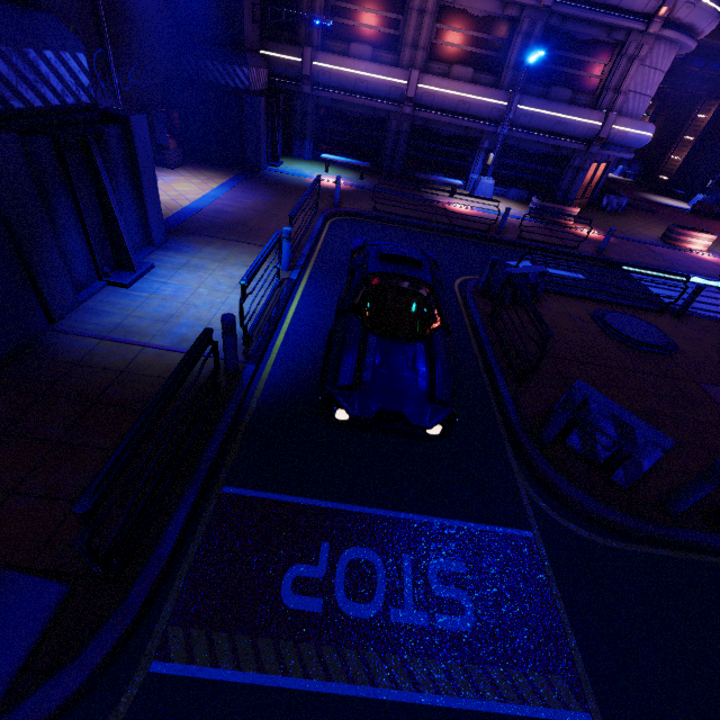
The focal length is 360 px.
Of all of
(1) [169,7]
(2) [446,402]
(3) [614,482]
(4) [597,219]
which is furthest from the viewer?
(4) [597,219]

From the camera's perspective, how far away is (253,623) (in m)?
3.57

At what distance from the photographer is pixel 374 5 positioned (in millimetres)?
16500

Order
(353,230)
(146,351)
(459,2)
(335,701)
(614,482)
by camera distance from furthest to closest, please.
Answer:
(459,2) > (353,230) > (146,351) > (614,482) > (335,701)

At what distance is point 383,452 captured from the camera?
546 centimetres

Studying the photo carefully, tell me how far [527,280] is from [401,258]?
15.4 feet

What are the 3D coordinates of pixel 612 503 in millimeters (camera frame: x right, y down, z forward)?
(3648, 2072, 5199)

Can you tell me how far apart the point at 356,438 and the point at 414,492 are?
1183 millimetres

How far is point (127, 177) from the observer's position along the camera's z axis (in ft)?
25.1

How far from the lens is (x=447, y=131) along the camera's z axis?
19.2 m

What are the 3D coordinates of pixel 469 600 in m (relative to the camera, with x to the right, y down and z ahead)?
(1.24, 2.71, 4.06)

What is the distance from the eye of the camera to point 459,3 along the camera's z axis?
16203 mm

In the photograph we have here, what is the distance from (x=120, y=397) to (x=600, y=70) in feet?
79.5

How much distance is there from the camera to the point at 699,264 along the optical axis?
1638 centimetres

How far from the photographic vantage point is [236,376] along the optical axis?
5945mm

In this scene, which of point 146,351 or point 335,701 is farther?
point 146,351

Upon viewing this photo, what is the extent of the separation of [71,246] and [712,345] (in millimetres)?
15368

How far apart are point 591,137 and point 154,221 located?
20.7 metres

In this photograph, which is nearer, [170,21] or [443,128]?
[170,21]

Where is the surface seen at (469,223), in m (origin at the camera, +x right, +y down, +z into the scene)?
(4.71, -5.87, 15.45)

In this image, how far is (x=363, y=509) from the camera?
4.71 m

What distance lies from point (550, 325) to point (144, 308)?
30.6 feet

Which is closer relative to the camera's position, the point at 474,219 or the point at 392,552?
the point at 392,552
